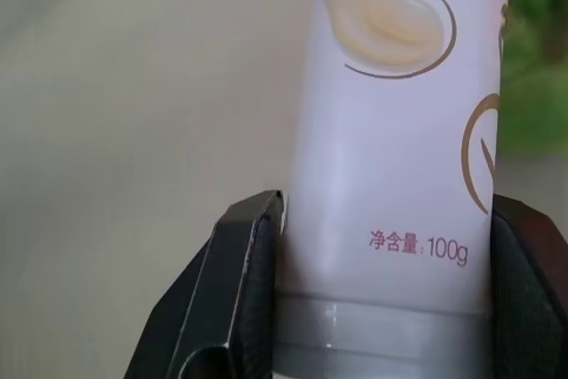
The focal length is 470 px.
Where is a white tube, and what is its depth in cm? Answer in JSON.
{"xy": [382, 285], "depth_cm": 7.2}
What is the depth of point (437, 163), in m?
0.08
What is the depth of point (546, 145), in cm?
12.3
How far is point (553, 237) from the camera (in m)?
0.07
